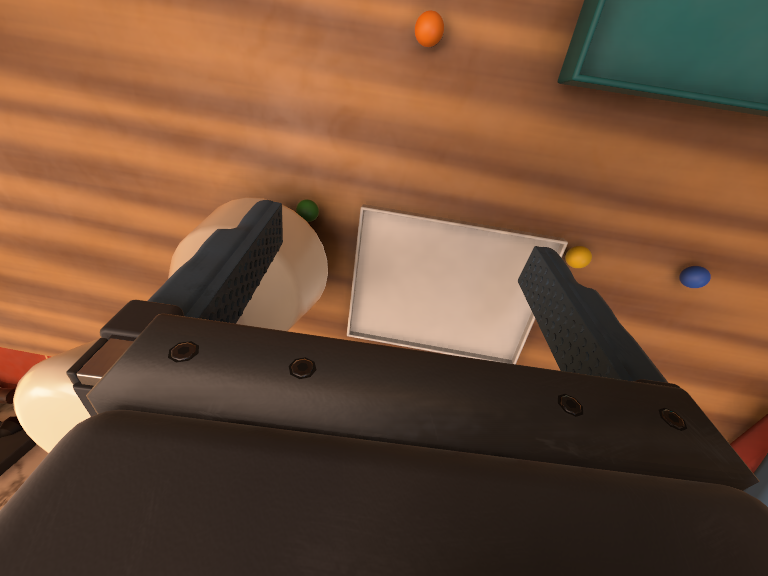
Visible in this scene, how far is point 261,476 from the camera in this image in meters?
0.04

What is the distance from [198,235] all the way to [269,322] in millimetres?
71

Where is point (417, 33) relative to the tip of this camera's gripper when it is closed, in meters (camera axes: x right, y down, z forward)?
(0.012, -0.152, 0.074)

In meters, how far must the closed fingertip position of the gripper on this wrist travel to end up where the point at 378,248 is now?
0.16

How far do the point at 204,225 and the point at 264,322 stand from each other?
7.6cm

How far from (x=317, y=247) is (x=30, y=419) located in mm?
176

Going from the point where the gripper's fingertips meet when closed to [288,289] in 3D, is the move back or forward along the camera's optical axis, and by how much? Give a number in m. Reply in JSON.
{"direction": "forward", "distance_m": 0.073}

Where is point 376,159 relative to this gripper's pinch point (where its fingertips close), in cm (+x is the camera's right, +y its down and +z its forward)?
(-1.7, -8.7, 12.8)

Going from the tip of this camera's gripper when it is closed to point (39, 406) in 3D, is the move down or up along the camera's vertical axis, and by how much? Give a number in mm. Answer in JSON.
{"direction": "down", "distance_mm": 64}

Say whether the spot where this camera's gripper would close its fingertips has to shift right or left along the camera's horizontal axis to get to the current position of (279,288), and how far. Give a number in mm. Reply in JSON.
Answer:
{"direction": "left", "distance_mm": 78}

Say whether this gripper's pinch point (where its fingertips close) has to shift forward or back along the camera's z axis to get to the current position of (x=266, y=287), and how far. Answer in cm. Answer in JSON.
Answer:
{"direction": "forward", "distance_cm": 6.0}

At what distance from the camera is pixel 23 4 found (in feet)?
0.83

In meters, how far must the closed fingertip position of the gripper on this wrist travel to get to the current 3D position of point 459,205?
0.16

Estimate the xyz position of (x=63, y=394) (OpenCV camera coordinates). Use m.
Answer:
(-0.114, 0.038, 0.119)

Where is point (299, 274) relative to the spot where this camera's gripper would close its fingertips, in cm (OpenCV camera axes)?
(-6.9, 1.0, 8.2)

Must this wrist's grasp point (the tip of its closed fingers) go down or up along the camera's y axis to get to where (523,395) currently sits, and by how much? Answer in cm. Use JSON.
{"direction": "down", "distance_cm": 4.0}

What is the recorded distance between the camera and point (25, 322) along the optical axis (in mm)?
410

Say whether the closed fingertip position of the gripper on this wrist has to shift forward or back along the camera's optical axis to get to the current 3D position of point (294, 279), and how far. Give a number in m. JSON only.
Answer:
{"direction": "forward", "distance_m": 0.076}

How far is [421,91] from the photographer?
0.832ft

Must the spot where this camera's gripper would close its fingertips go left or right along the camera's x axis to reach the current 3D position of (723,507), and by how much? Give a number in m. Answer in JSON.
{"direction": "right", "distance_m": 0.042}
